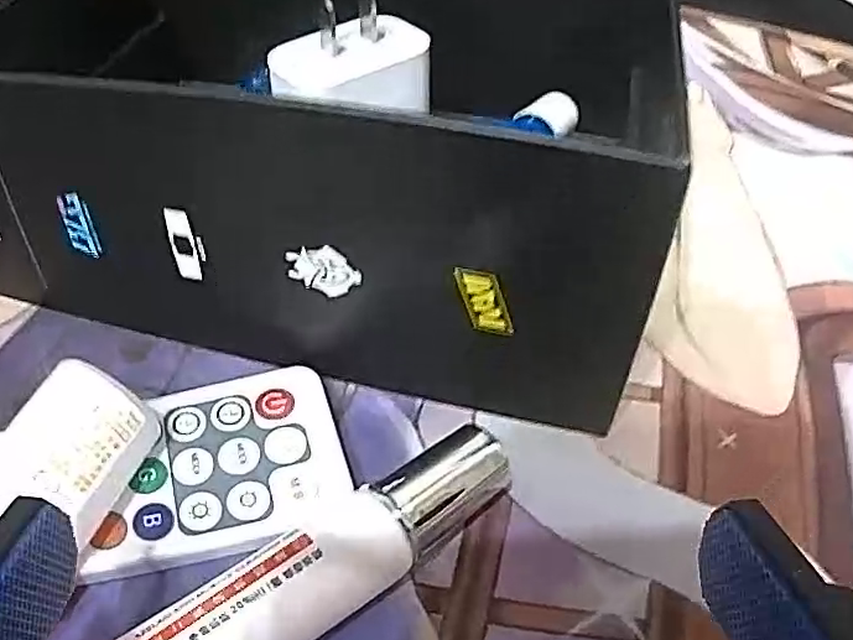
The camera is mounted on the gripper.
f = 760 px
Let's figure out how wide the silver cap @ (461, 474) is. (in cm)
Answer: About 1.6 centimeters across.
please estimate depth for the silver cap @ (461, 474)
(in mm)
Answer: Roughly 138 millimeters from the viewpoint.
